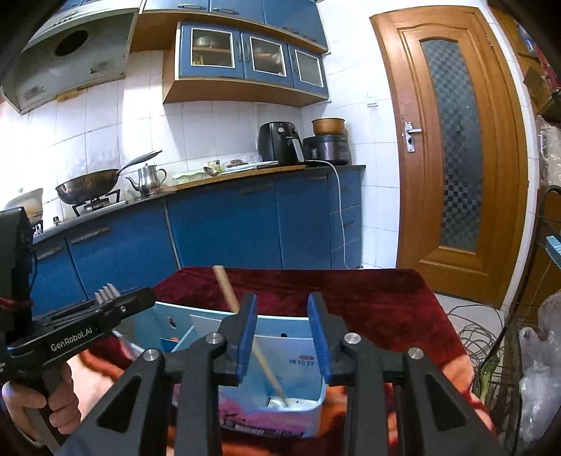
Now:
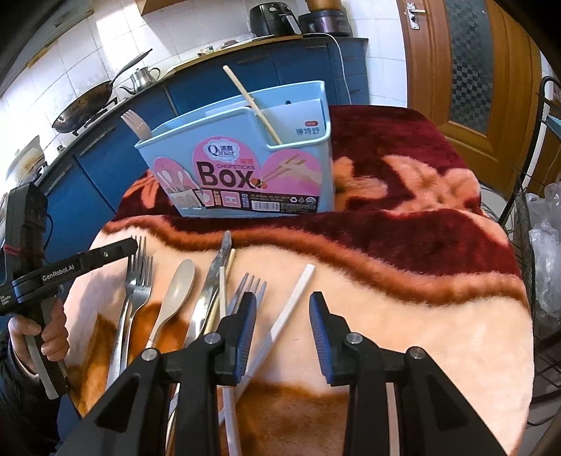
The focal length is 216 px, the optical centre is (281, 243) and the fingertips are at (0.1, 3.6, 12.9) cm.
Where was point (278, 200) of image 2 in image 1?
[263, 429]
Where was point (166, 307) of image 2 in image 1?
out of view
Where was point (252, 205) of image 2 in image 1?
[235, 427]
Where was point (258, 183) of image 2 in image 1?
[243, 420]
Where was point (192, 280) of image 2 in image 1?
out of view
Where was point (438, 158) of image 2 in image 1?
[435, 350]
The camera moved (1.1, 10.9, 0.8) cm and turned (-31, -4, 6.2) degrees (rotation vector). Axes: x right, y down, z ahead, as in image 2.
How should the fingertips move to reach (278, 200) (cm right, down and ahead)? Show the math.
Same point in image 1: (263, 429)
Lens distortion: too large to triangulate
Estimated depth ≈ 19.1 cm
Right of the camera = (x - centre x) × depth / focal length = (278 - 281) × 19.1 / 216 = -0.3 cm
Down from the camera = (y - centre y) × depth / focal length = (200 - 243) × 19.1 / 216 = -3.8 cm
Offset = (right, down, depth) - fingertips = (-0.3, -3.8, 19.1) - (0.1, 3.6, 12.9) = (-0.4, -7.4, 6.2) cm
Between the fingers? no
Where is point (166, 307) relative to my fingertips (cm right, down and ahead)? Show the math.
Same point in image 1: out of view, so can't triangulate
Estimated depth ≈ 15.8 cm
Right of the camera ≈ -9.7 cm
Down from the camera ≈ 5.4 cm
Offset = (right, down, depth) - fingertips = (-9.7, 5.4, 15.8) - (0.1, 3.6, 12.9) = (-9.8, 1.8, 2.9) cm
Between the fingers? no
